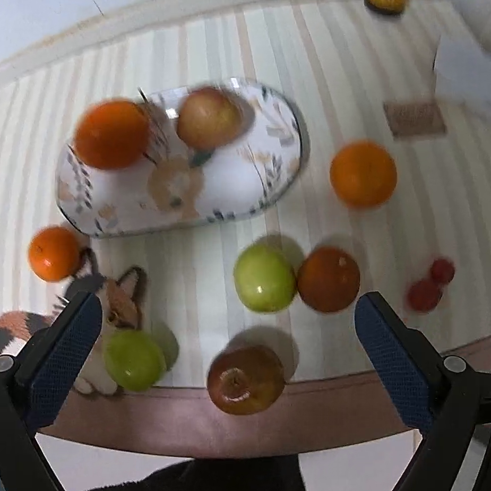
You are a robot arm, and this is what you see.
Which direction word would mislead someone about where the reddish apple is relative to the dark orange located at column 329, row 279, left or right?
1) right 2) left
1
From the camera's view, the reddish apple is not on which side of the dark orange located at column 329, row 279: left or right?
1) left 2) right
2
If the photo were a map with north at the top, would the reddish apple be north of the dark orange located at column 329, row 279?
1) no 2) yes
2
